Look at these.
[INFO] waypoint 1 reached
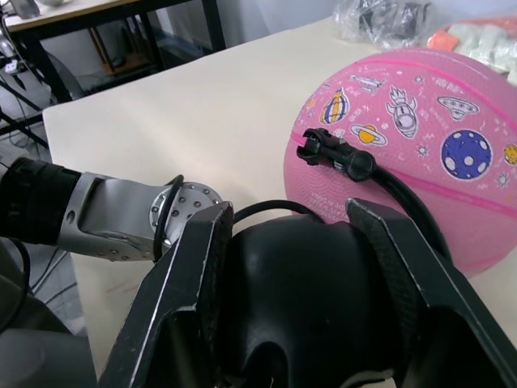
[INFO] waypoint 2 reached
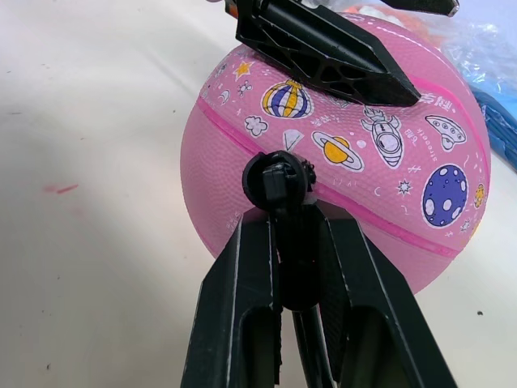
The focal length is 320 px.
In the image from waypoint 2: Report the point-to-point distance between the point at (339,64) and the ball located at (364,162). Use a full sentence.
The straight-line distance between the point at (339,64) and the ball located at (364,162) is 3.7 centimetres.

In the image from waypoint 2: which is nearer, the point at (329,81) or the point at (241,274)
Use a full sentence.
When the point at (329,81) and the point at (241,274) are compared by distance to the camera, the closer is the point at (241,274).

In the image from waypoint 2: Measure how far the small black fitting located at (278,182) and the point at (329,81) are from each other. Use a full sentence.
The vector from the small black fitting located at (278,182) to the point at (329,81) has a length of 5.4 centimetres.

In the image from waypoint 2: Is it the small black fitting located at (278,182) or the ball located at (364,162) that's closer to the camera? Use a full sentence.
Of the small black fitting located at (278,182) and the ball located at (364,162), the shallower in depth is the small black fitting.

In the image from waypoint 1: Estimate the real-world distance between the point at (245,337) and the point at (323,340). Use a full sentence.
The point at (245,337) and the point at (323,340) sit about 1.6 centimetres from each other.

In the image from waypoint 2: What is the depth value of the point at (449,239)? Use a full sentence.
Along the camera's viewing axis, the point at (449,239) is 11.7 centimetres out.

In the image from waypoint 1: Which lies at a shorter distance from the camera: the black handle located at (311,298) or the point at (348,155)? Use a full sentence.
Of the black handle located at (311,298) and the point at (348,155), the lower depth value goes to the black handle located at (311,298).

